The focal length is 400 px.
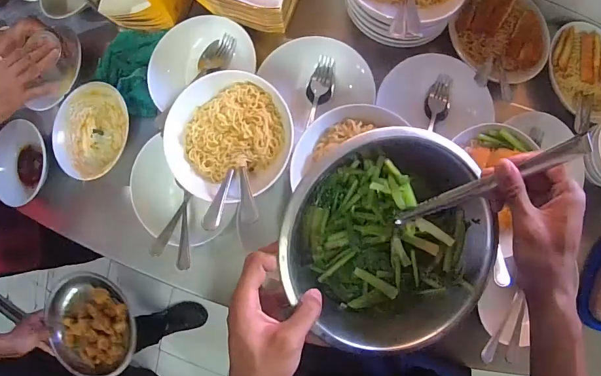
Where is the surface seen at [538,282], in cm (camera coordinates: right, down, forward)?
(21.0, 8.9, 30.7)

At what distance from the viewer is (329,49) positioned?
0.588 meters

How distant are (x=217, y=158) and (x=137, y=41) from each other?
305 millimetres

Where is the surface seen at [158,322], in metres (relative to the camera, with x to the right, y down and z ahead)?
(-0.541, 0.524, 1.419)

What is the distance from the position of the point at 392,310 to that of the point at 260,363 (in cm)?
17.0

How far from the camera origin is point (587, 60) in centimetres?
49.6

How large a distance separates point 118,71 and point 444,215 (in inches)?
21.51

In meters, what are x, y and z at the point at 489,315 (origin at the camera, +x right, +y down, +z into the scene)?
(0.264, 0.187, 0.506)

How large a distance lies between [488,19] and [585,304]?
49.6 cm

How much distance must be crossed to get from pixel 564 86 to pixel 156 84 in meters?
0.650

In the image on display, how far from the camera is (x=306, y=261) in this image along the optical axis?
43.0 cm

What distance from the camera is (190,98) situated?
20.61 inches

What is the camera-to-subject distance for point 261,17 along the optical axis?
0.524 metres

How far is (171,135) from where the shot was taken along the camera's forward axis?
1.715 ft

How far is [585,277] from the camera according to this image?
21.30 inches

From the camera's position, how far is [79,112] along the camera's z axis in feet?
2.015

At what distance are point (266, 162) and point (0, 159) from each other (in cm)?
53.6

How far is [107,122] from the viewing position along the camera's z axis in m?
0.622
